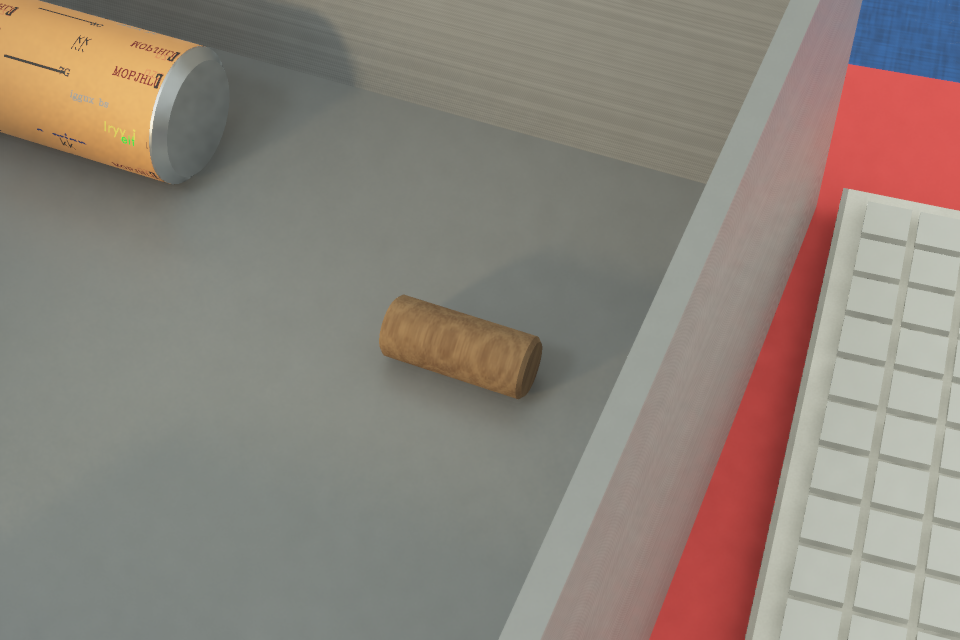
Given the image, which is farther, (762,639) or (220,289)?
(220,289)

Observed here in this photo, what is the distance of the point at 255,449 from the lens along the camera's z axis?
502 millimetres

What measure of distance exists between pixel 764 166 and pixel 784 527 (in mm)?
137

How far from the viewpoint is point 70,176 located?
1.923ft

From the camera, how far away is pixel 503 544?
47.7 cm

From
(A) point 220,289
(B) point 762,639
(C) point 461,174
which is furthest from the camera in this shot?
(C) point 461,174

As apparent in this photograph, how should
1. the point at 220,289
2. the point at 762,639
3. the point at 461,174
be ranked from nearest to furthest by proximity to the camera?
the point at 762,639
the point at 220,289
the point at 461,174

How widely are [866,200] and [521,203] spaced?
0.419ft

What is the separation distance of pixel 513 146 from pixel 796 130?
18.5cm

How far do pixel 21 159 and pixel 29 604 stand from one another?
0.201 metres

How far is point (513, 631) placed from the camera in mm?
271

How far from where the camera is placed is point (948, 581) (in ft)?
1.488

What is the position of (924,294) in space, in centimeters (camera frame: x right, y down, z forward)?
(15.4, -0.9, 52.3)

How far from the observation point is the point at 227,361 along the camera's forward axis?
1.725ft

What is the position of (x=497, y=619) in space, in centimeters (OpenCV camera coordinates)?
(0.5, 9.1, 46.0)

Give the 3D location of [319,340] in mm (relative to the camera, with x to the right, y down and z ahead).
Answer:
(-56, 7, 531)

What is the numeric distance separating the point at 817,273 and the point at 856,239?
1.9 cm

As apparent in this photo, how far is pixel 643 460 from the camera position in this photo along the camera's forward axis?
32.8 centimetres

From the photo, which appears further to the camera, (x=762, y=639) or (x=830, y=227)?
(x=830, y=227)

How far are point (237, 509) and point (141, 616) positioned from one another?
0.046 meters

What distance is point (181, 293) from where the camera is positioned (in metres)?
0.546

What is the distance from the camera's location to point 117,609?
46.4 centimetres
